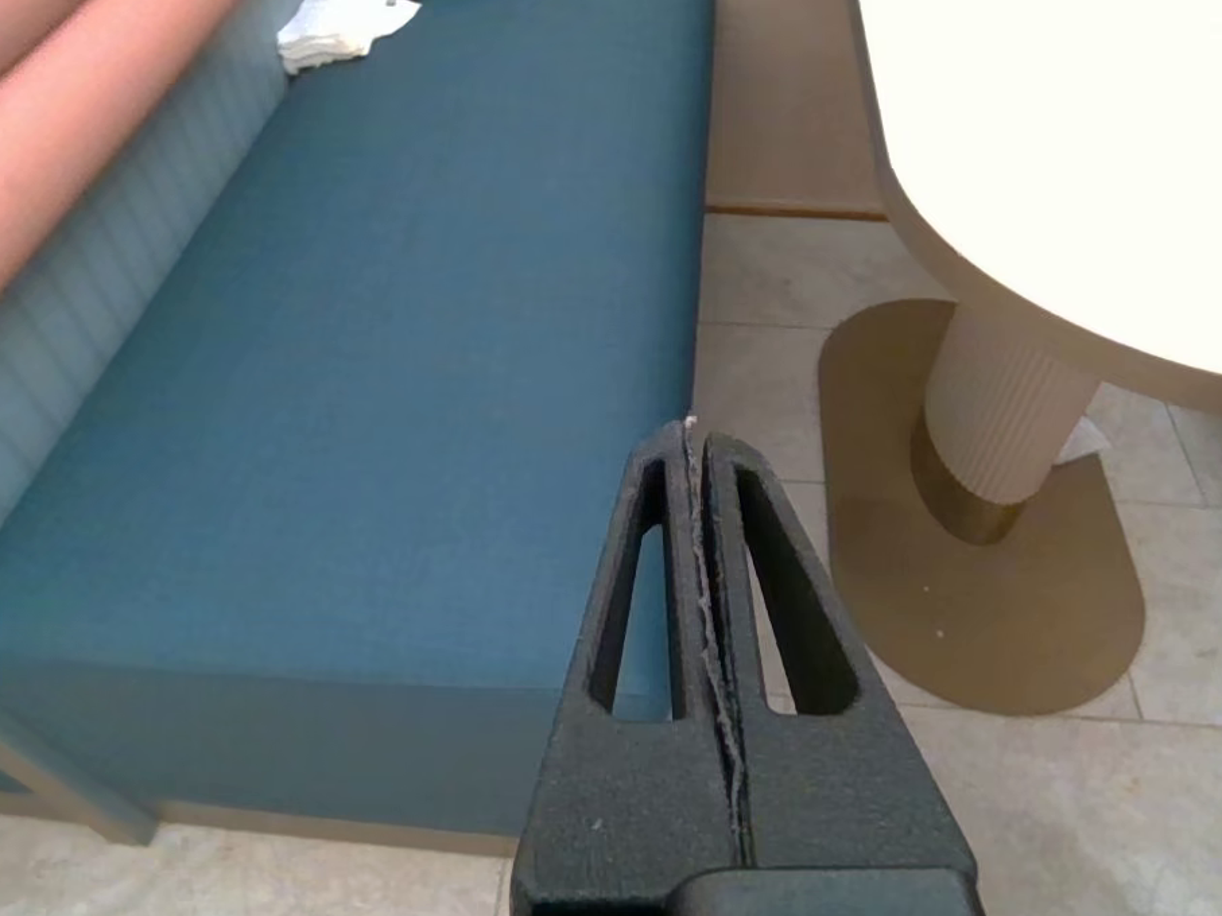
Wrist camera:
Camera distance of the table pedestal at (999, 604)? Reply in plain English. The table pedestal at (999, 604) sits 42.8 inches from the camera.
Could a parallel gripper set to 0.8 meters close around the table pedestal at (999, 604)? Yes
